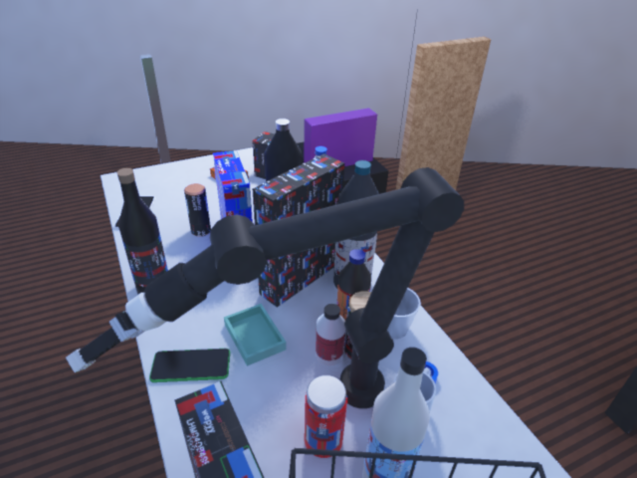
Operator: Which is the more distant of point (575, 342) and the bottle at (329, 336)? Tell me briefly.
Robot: Point (575, 342) is more distant.
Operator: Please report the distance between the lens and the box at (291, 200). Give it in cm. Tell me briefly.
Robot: Approximately 92.2 cm.
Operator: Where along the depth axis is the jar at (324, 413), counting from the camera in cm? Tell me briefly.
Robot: Around 70.8 cm.
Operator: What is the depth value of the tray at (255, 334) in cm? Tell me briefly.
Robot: Somewhere near 98.8 cm.
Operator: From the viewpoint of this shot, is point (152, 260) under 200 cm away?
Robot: Yes
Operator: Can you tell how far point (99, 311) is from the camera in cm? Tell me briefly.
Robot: The camera is 221.8 cm from point (99, 311).
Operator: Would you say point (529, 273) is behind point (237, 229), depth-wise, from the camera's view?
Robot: Yes
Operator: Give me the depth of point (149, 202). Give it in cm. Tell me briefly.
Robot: I'd say 135.1 cm.
